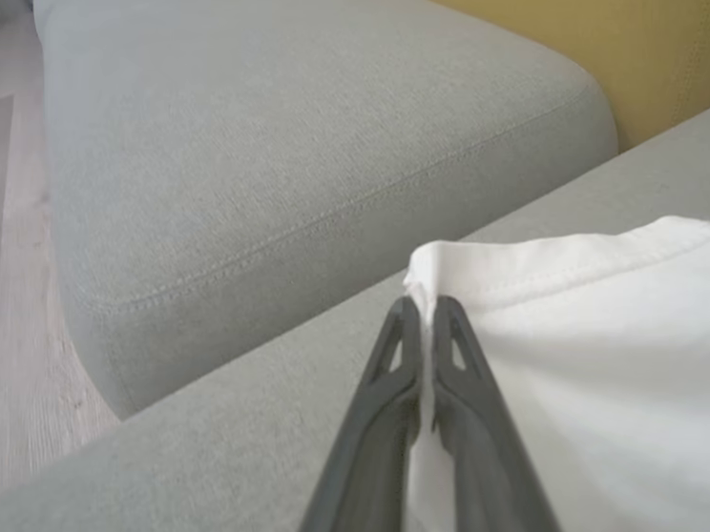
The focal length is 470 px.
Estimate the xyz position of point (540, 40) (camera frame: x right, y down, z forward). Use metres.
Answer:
(0.233, -0.287, 0.561)

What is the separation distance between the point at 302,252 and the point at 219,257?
2.36 inches

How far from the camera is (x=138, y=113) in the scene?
19.88 inches

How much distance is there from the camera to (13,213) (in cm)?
117.0

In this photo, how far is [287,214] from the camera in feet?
1.231

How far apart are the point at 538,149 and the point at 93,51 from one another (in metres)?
0.630

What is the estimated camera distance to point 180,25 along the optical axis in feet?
2.255

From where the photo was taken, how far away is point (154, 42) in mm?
653

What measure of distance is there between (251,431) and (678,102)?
1.712 ft

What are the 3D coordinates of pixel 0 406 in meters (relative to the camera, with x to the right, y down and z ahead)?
(-0.532, 0.213, 0.764)

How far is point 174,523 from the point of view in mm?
191

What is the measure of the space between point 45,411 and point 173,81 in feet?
1.731

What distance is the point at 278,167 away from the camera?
1.304 ft

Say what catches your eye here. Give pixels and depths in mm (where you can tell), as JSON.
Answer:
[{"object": "white sleeve", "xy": [653, 365]}, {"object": "yellow backrest", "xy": [578, 3], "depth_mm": 488}]

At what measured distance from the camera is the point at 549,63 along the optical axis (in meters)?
0.470

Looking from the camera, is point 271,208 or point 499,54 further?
point 499,54

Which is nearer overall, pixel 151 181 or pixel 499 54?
pixel 151 181

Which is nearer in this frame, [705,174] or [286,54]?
[705,174]
